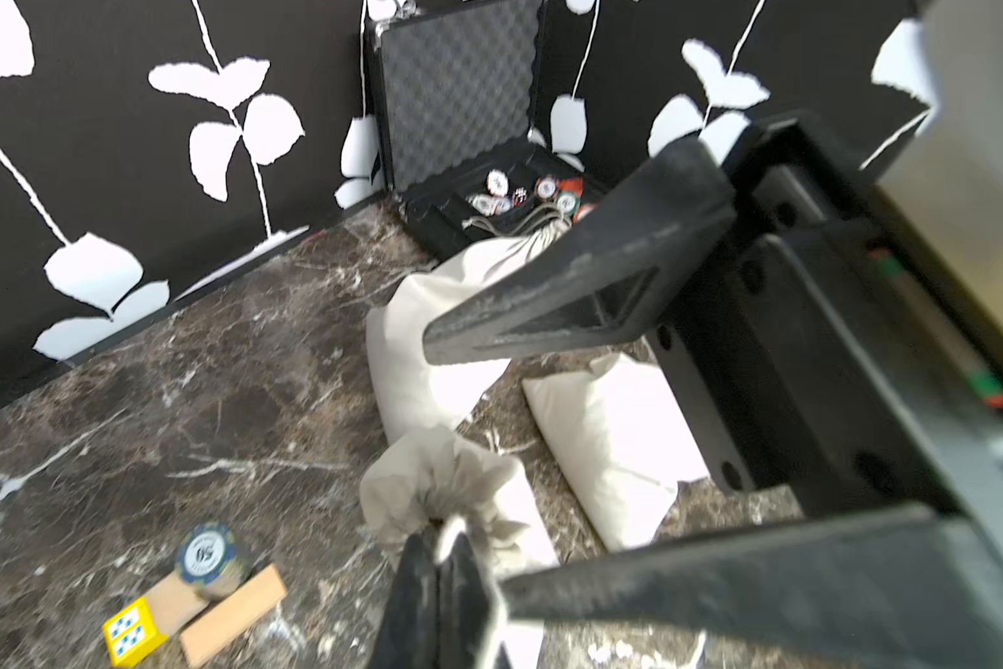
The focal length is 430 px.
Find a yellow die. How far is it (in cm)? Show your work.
Location: (134, 637)
Endpoints: (117, 614), (145, 656)
Size in pixels = sqrt((145 - 117)^2 + (656 - 614)^2) = 50 px
Real size: about 3.6 cm
Depth = focal length * real size / size in pixels = 430 * 3.6 / 50 = 31.0 cm
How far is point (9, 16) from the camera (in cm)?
31.7
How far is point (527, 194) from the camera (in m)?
0.69
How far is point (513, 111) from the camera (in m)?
0.71
